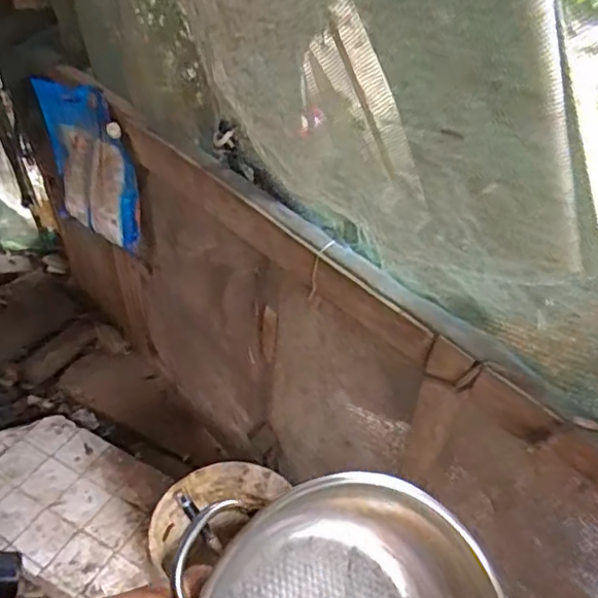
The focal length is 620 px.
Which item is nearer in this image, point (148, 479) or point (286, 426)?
point (286, 426)

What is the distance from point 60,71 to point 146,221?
0.325 metres

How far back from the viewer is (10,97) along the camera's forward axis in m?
1.401

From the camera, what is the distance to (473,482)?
90.1cm

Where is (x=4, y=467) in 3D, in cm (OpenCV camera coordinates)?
(-70.3, 40.3, 146.7)

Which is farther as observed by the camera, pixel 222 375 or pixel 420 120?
pixel 222 375

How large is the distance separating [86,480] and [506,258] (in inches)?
45.98

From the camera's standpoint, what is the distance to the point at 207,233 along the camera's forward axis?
3.574 feet

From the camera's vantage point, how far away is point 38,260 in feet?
6.382

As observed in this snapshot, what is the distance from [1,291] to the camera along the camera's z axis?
1.717 metres

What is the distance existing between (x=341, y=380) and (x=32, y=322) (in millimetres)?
1058

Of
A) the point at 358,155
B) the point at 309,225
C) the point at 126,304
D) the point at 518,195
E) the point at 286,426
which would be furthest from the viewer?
the point at 126,304

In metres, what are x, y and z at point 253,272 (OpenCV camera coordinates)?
(-0.074, -0.043, 1.019)

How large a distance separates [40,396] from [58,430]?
135 millimetres

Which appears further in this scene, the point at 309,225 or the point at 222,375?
the point at 222,375

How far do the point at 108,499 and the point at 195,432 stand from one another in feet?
0.849

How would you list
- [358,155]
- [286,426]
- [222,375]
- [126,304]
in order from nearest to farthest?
[358,155] → [286,426] → [222,375] → [126,304]

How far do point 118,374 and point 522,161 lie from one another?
1366 mm

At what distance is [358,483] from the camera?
472 mm

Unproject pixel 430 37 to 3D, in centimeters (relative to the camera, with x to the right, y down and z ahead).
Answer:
(11.2, -22.3, 54.1)

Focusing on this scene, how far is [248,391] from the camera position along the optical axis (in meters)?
1.247

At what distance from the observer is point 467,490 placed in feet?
2.973

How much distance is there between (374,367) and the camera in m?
0.941
